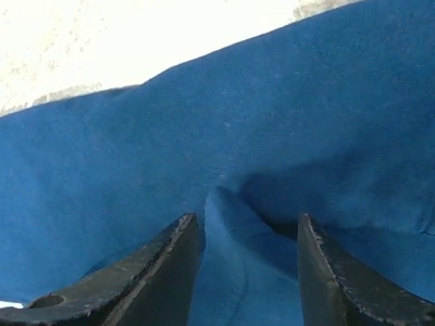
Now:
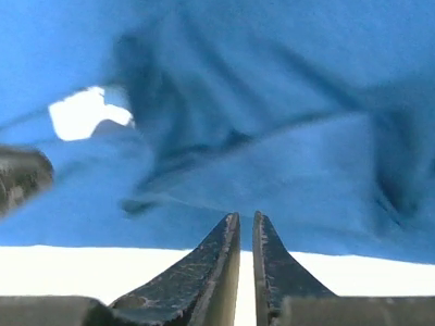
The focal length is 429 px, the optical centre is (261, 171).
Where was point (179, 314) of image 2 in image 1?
on the gripper
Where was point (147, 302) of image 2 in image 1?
on the gripper
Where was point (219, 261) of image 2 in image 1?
on the gripper
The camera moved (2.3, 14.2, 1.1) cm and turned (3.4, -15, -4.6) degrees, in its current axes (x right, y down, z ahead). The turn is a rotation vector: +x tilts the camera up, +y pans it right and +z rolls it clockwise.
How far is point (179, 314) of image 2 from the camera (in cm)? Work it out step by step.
Same point in image 1: it moves with the camera, so can't triangulate
Depth by eye ≈ 6.5 cm
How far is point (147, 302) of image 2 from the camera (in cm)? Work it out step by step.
Same point in image 1: it moves with the camera, so can't triangulate
Depth by eye ≈ 7.4 cm
